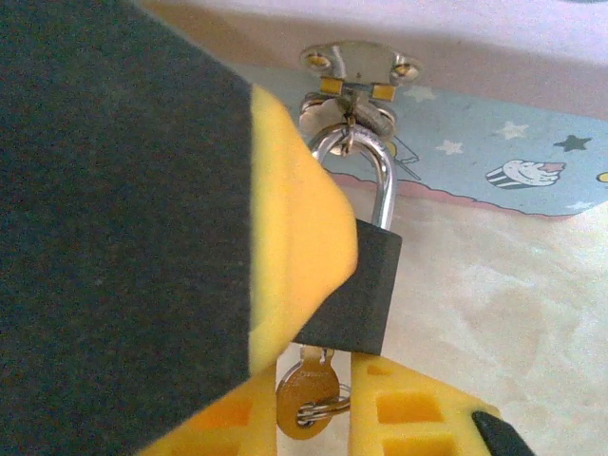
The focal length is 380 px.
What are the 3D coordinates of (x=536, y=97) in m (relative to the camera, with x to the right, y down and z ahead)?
(0.044, -0.026, 0.070)

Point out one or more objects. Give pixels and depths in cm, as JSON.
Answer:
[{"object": "key", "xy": [306, 388], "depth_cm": 7.7}, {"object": "pale-blue cartoon tin", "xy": [494, 142], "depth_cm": 9.0}, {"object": "padlock", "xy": [356, 286], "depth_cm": 8.2}]

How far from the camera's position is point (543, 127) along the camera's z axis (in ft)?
0.26

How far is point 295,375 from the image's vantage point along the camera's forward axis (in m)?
0.08

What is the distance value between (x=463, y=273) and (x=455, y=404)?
64 mm

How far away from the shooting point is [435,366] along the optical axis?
0.12 metres

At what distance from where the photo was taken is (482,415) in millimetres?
62

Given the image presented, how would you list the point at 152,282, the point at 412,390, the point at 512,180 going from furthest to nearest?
the point at 512,180, the point at 412,390, the point at 152,282

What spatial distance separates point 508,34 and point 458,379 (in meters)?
0.10

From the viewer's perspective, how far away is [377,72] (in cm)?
7.3

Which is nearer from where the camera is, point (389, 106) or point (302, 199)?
point (302, 199)

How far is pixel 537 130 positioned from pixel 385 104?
34 millimetres

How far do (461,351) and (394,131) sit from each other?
7.2 centimetres

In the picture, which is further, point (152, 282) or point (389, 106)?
point (389, 106)

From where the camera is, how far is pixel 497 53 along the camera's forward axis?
0.06 m

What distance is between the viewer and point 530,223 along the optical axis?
127mm

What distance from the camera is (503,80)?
6.8 centimetres

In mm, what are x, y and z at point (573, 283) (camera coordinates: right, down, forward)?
(88, 17, 121)
